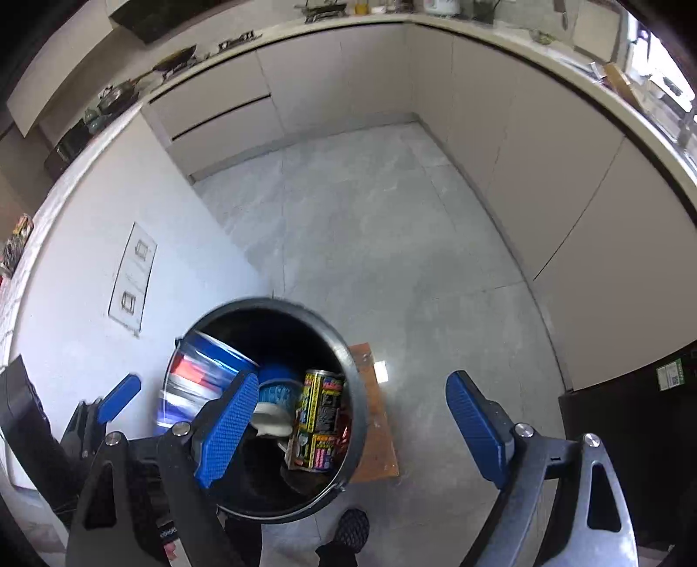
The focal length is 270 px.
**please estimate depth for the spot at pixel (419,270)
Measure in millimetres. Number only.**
1049

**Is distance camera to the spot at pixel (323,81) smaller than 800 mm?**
no

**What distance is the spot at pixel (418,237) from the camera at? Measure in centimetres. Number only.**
111.5

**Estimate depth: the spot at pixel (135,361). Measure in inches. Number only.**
12.6

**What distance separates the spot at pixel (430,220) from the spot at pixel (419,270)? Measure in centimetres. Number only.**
27.2

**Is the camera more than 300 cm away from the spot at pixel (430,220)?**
no

